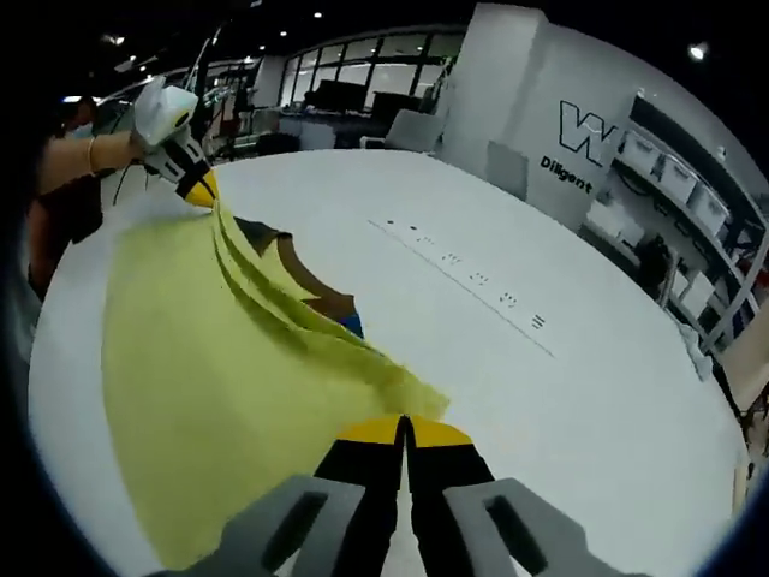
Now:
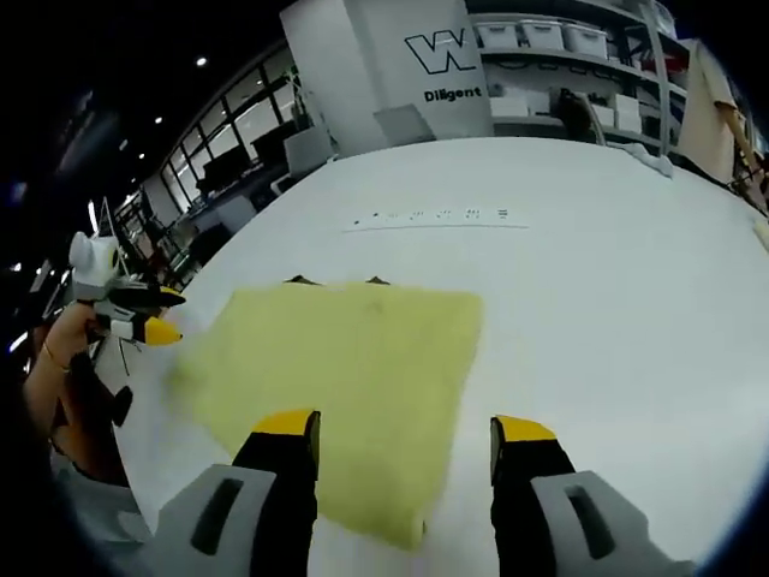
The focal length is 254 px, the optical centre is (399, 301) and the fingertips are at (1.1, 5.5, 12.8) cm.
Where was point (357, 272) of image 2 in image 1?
[341, 274]
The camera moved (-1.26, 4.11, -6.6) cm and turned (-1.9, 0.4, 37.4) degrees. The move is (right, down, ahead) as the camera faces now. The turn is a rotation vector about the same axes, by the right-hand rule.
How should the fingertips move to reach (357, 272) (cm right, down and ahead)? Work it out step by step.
In image 1: (341, 274)
Lens distortion: small
Without the rotation = (341, 274) rotated by (1.9, -0.4, -37.4) degrees = (332, 308)
Shift in y = 308 − 272 = 36 px
Pixels from centre = 308 − 301 = 7 px
Depth = (focal length × move down − pixels from centre × move ahead) ÷ shift = (254 × 4.11 − 7 × (-6.6)) ÷ 36 = (1043.94 − (-46.2)) ÷ 36 = 1090.14 ÷ 36 = 30.3 cm
Right of the camera = (x − centre x) × depth ÷ focal length = (357 − 399) × 30.3 ÷ 254 = -5.0 cm
Down from the camera = (y − centre y) × depth ÷ focal length = (272 − 301) × 30.3 ÷ 254 = -3.5 cm
Offset = (right, down, depth) − fingertips = (-5.0, -3.5, 30.3) − (1.1, 5.5, 12.8) = (-6.1, -9.0, 17.5) cm
Between the fingers? no
